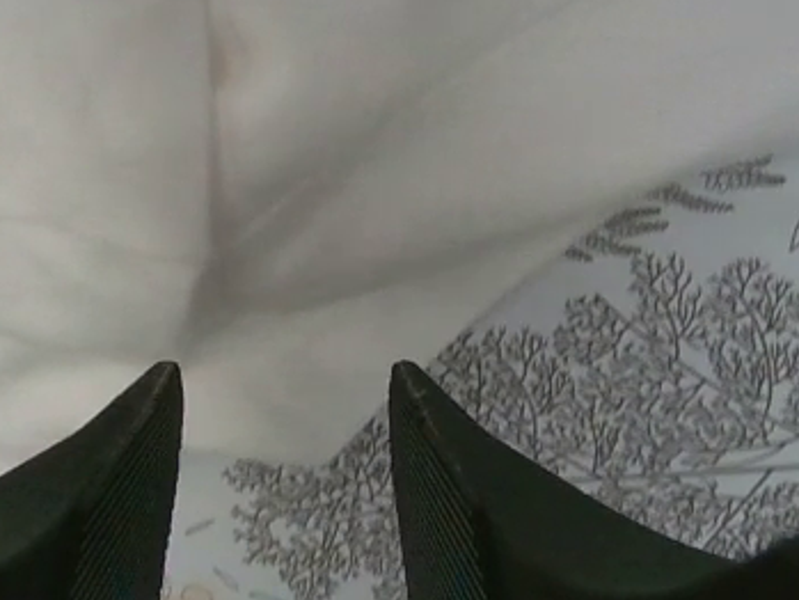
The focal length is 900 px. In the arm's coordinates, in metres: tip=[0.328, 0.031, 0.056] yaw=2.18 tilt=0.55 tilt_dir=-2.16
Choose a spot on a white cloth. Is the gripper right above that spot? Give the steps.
White cloth: at (49, 56)
Where the gripper would land: (329, 290)
Offset right in the picture ≈ -0.056 m
Offset up in the picture ≈ 0.047 m
Picture right, in the arm's axes = (cos(yaw), sin(yaw)) = (cos(2.18), sin(2.18)) = (-0.572, 0.820)
Picture up, in the arm's axes = (-sin(yaw), cos(yaw)) = (-0.820, -0.572)
Move = offset right × picture right + offset up × picture up = -0.056 × (-0.572, 0.820) + 0.047 × (-0.820, -0.572) = (-0.007, -0.073) m
New position = tip + move = (0.328, 0.031) + (-0.007, -0.073) = (0.321, -0.042) m
Length of the move = √((-0.007)² + (-0.073)²) = 0.073 m
Lined up (within 0.02 m)? 0.073 ≥ 0.02, so no
